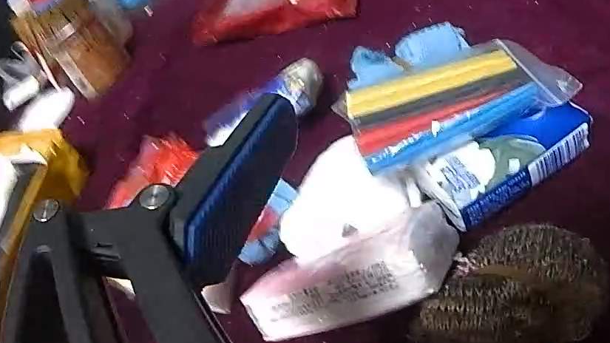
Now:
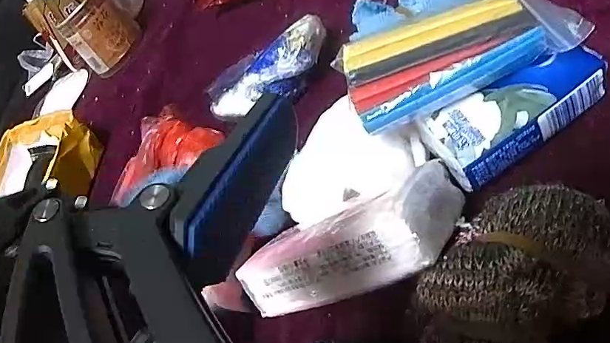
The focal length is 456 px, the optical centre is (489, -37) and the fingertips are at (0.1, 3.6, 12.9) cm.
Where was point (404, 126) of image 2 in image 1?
[402, 170]
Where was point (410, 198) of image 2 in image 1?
[416, 232]
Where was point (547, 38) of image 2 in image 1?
[539, 94]
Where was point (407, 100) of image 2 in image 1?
[409, 146]
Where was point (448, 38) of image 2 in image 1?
[447, 90]
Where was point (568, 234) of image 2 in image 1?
[560, 266]
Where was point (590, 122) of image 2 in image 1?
[575, 170]
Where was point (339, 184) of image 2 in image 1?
[340, 222]
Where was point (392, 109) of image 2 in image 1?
[396, 153]
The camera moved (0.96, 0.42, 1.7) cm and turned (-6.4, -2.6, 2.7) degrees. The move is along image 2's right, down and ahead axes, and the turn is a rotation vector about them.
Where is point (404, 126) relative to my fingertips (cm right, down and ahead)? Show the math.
Match in image 1: (402, 170)
Lens distortion: too large to triangulate
Depth ≈ 17.3 cm
Right of the camera ≈ -3.4 cm
Down from the camera ≈ 6.6 cm
Offset = (right, down, depth) - fingertips = (-3.4, 6.6, 17.3) - (0.1, 3.6, 12.9) = (-3.5, 3.0, 4.4) cm
Would the fingertips close on that exact spot? no
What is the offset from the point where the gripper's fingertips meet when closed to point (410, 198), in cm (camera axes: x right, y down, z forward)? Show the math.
Match in image 1: (416, 232)
Lens distortion: noticeable, but triangulation still works here
Without the rotation = (416, 232) rotated by (6.4, 2.6, -2.7) degrees = (451, 169)
Disparity in x = 451 - 410 = 41 px
Pixels from centre = 451 - 489 = -38 px
Depth = (focal length * move right - pixels from centre * move ahead) / disparity = (456 * 0.96 - (-38) * 1.7) / 41 = (437.76 - (-64.6)) / 41 = 502.36 / 41 = 12.3 cm
Right of the camera ≈ -2.4 cm
Down from the camera ≈ 7.1 cm
Offset = (right, down, depth) - fingertips = (-2.4, 7.1, 12.3) - (0.1, 3.6, 12.9) = (-2.5, 3.5, -0.6) cm
Would the fingertips close on that exact spot? no
